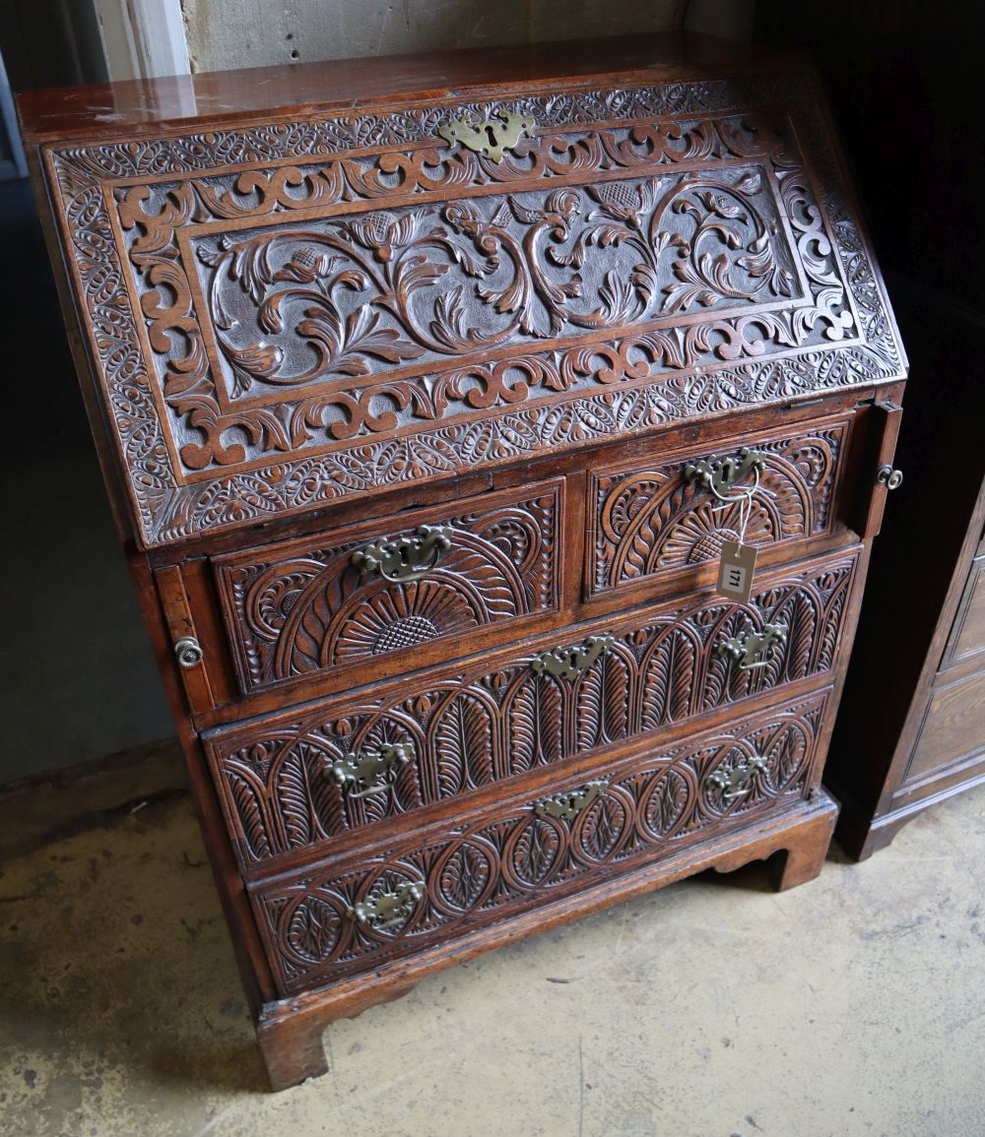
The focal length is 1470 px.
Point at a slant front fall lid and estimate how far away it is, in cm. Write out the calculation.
Location: (458, 283)
Opposite edges: (90, 330), (854, 227)
Size in pixels = √((854 − 90)² + (330 − 227)²) = 771 px
Real size ≈ 83.1 cm
Distance from the camera = focal length × real size ÷ size in pixels = 1470 × 83.1 ÷ 771 = 158.4 cm
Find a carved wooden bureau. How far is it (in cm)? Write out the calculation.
Location: (475, 474)
Opposite edges: (467, 52), (498, 944)
Size in pixels = √((498 − 467)² + (944 − 52)²) = 893 px
Real size ≈ 99.9 cm
Distance from the camera = focal length × real size ÷ size in pixels = 1470 × 99.9 ÷ 893 = 164.4 cm
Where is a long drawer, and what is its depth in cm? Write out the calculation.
Location: (519, 710)
Opposite edges: (223, 805), (846, 605)
Size in pixels = √((846 − 223)² + (805 − 605)²) = 654 px
Real size ≈ 77.6 cm
Distance from the camera = focal length × real size ÷ size in pixels = 1470 × 77.6 ÷ 654 = 174.4 cm
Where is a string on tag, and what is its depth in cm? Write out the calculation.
Location: (742, 503)
Opposite edges: (739, 542), (757, 470)
Size in pixels = √((757 − 739)² + (542 − 470)²) = 74 px
Real size ≈ 8.7 cm
Distance from the camera = focal length × real size ÷ size in pixels = 1470 × 8.7 ÷ 74 = 172.8 cm
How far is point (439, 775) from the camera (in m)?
1.751
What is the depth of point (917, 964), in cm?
203.9
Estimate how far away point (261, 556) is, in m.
1.508
